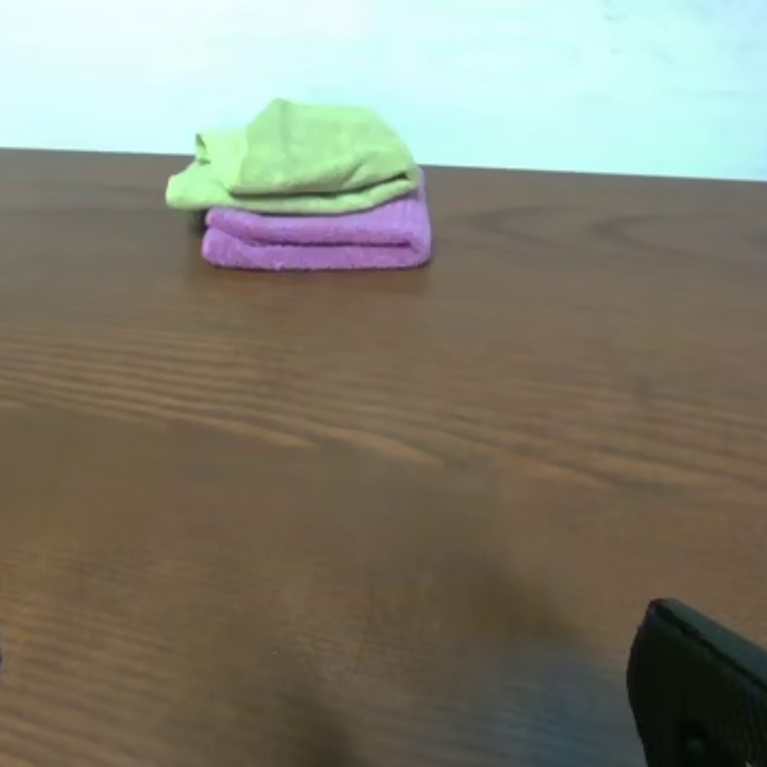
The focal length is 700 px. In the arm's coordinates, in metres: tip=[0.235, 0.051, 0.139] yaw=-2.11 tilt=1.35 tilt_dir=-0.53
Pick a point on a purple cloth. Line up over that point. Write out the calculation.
Purple cloth: at (376, 237)
Spot straight below the gripper: below the picture
Offset right in the picture ≈ 0.039 m
Offset up in the picture ≈ 0.366 m
Picture right, in the arm's axes = (cos(yaw), sin(yaw)) = (cos(-2.11), sin(-2.11)) = (-0.513, -0.858)
Picture up, in the arm's axes = (-sin(yaw), cos(yaw)) = (0.858, -0.513)
Move = offset right · picture right + offset up · picture up = 0.039 · (-0.513, -0.858) + 0.366 · (0.858, -0.513) = (0.294, -0.221) m
New position = tip + move = (0.235, 0.051) + (0.294, -0.221) = (0.529, -0.170) m
Length of the move = √(0.294² + (-0.221)²) = 0.368 m
Lined up before the move (within 0.02 m)? 0.368 ≥ 0.02, so no
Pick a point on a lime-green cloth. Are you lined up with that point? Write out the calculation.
Lime-green cloth: at (318, 158)
Spot straight below the gripper: below the picture
Offset right in the picture ≈ 0.002 m
Offset up in the picture ≈ 0.415 m
Picture right, in the arm's axes = (cos(yaw), sin(yaw)) = (cos(-2.11), sin(-2.11)) = (-0.513, -0.858)
Picture up, in the arm's axes = (-sin(yaw), cos(yaw)) = (0.858, -0.513)
Move = offset right · picture right + offset up · picture up = 0.002 · (-0.513, -0.858) + 0.415 · (0.858, -0.513) = (0.355, -0.215) m
New position = tip + move = (0.235, 0.051) + (0.355, -0.215) = (0.590, -0.164) m
Length of the move = √(0.355² + (-0.215)²) = 0.415 m
Lined up (within 0.02 m)? 0.415 ≥ 0.02, so no
